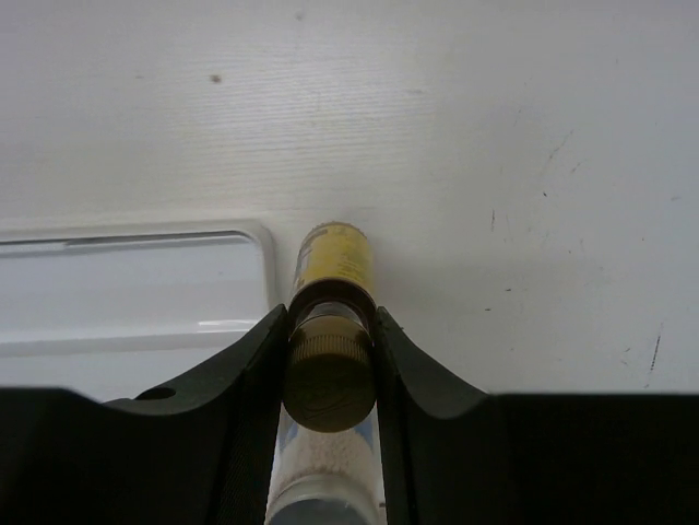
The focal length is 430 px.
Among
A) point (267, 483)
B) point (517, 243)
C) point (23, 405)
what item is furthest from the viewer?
point (517, 243)

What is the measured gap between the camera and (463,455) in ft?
0.156

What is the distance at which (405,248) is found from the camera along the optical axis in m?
0.329

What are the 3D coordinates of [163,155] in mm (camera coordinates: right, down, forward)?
(-139, -84, 317)

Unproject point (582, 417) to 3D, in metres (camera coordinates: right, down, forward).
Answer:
(0.018, 0.012, 0.033)

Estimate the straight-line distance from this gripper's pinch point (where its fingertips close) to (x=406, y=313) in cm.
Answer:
19.7

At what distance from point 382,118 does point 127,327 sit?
0.255m

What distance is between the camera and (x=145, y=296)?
332mm

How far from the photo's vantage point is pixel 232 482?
80mm

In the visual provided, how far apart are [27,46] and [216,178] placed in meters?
0.160

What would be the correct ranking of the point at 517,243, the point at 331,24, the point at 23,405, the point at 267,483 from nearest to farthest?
the point at 23,405, the point at 267,483, the point at 331,24, the point at 517,243

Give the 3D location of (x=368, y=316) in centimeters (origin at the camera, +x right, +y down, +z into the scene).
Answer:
(0.7, 1.7, 15.1)

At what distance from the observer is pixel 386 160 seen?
317 mm

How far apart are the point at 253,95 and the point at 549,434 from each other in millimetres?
321

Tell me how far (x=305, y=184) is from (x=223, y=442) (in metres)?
0.264

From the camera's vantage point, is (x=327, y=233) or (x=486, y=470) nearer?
(x=486, y=470)

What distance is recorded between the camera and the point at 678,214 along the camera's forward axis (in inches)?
12.70

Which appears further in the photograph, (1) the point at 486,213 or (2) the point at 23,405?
(1) the point at 486,213

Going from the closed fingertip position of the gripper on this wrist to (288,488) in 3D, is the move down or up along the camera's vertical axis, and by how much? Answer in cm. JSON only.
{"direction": "down", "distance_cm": 9.2}

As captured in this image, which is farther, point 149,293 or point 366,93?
point 149,293

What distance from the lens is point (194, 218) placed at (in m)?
0.326

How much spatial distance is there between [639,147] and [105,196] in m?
0.403

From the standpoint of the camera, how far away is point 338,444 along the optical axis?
0.786 feet

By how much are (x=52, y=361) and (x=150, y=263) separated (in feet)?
0.390

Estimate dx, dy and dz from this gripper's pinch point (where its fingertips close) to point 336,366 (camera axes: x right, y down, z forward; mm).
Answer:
(3, 10, -34)

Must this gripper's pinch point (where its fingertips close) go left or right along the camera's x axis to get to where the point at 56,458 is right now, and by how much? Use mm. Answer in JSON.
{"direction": "left", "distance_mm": 20}

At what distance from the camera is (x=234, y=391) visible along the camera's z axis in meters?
0.081
